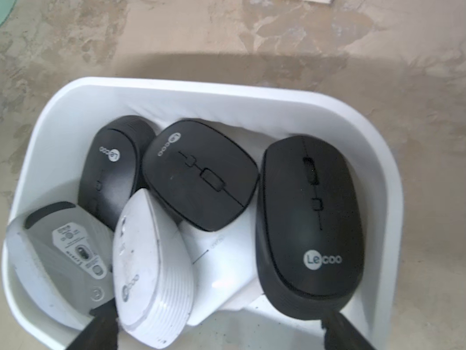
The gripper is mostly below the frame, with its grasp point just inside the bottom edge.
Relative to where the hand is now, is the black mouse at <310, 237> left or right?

Right.

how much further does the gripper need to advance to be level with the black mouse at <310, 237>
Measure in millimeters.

Approx. 65 millimeters.

